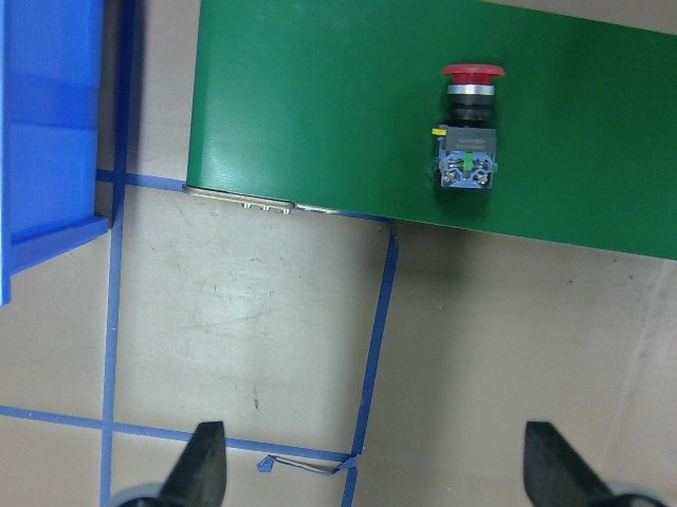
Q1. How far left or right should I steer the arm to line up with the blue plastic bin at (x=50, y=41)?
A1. Looks like 20.2cm left.

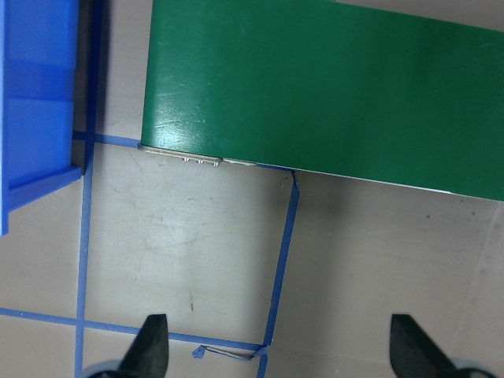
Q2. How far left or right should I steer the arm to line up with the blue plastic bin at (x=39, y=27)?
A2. Looks like 19.8cm left.

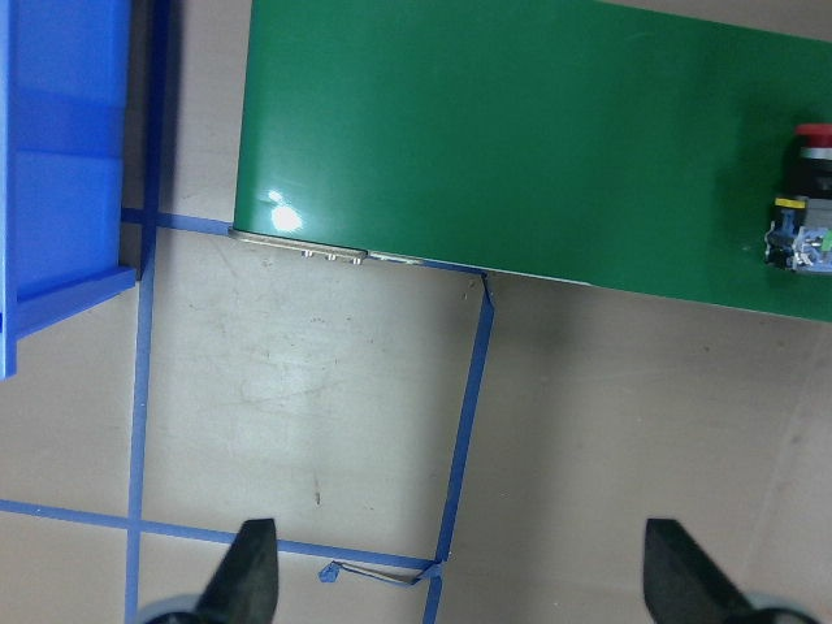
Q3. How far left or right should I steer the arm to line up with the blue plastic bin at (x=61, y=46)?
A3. Looks like 19.9cm left.

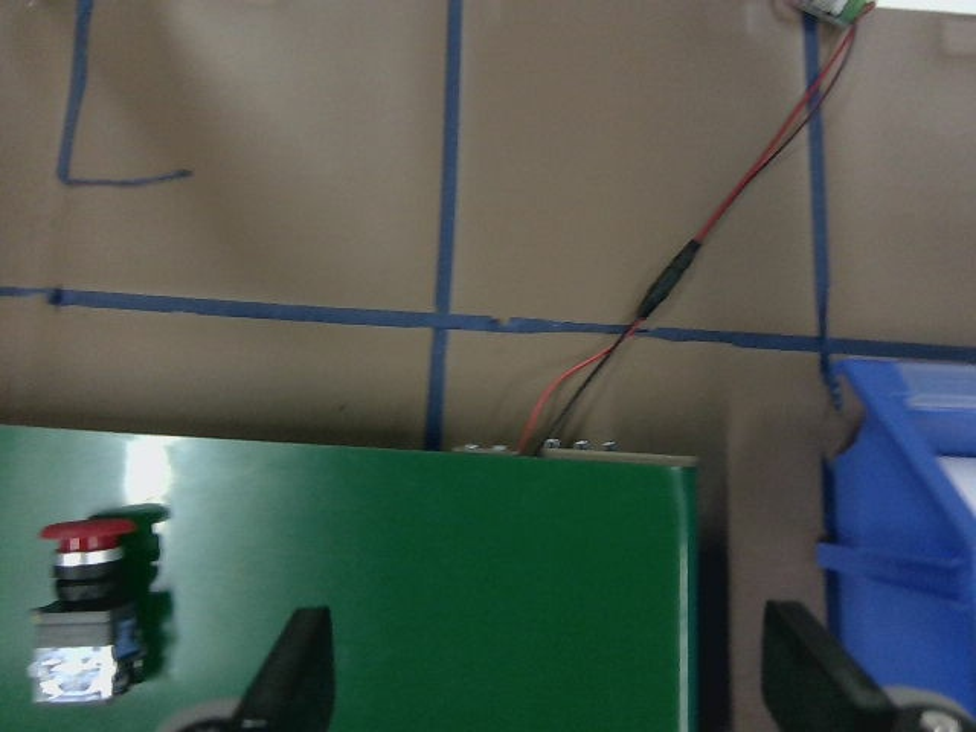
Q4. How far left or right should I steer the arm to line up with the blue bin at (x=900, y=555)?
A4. Looks like 18.2cm right.

